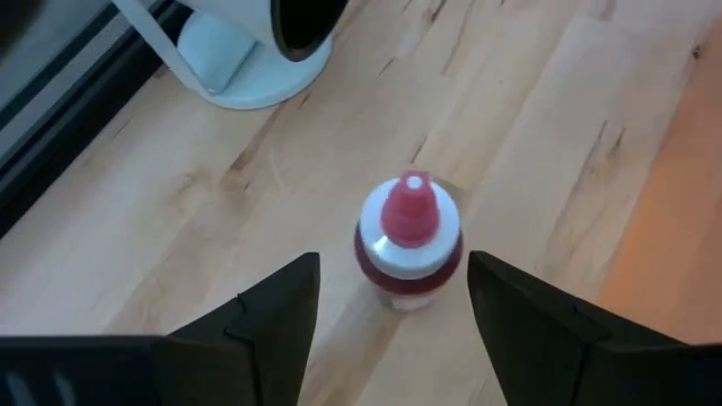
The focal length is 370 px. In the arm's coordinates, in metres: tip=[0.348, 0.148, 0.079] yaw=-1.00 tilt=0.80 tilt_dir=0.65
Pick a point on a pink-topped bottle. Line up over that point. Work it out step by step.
Pink-topped bottle: pixel (410, 239)
Spot straight below the gripper: (397, 270)
Offset right in the picture ≈ 0.004 m
Offset up in the picture ≈ 0.006 m
Picture right, in the arm's axes = (cos(yaw), sin(yaw)) = (cos(-1.00), sin(-1.00)) = (0.540, -0.841)
Picture up, in the arm's axes = (-sin(yaw), cos(yaw)) = (0.841, 0.540)
Move = offset right × picture right + offset up × picture up = 0.004 × (0.540, -0.841) + 0.006 × (0.841, 0.540) = (0.007, 0.000) m
New position = tip + move = (0.348, 0.148) + (0.007, 0.000) = (0.355, 0.148) m
Distance to move = √(0.007² + 0.000²) = 0.007 m
Lined up before the move (within 0.02 m)? 0.007 < 0.02, so yes
